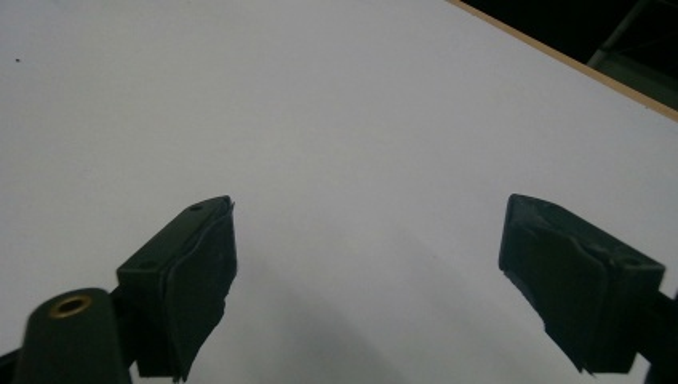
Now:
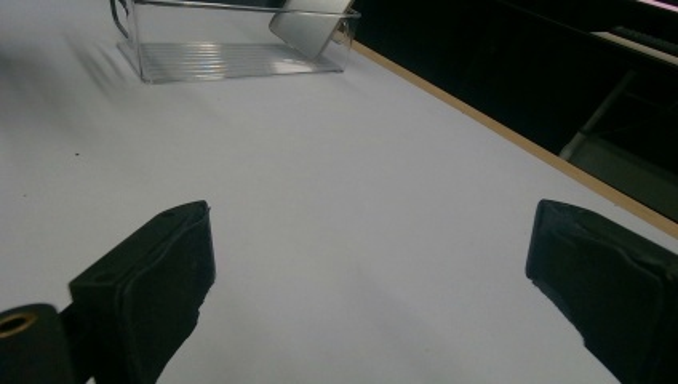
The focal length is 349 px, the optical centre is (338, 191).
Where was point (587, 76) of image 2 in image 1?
out of view
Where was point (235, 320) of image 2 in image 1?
hidden
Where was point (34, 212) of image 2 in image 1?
out of view
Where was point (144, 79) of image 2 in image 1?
out of view
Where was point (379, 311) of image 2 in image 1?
[382, 218]
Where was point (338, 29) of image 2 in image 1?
out of view
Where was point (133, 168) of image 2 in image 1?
[90, 75]
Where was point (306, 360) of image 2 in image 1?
[299, 270]
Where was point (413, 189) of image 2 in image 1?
[419, 93]
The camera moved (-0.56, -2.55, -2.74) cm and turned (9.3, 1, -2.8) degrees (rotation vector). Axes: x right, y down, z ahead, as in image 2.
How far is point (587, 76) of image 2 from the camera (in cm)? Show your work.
Match in image 1: out of view, so can't triangulate
Depth: about 153.0 cm
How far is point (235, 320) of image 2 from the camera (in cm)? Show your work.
Match in image 1: hidden, so can't triangulate
Depth: about 16.9 cm
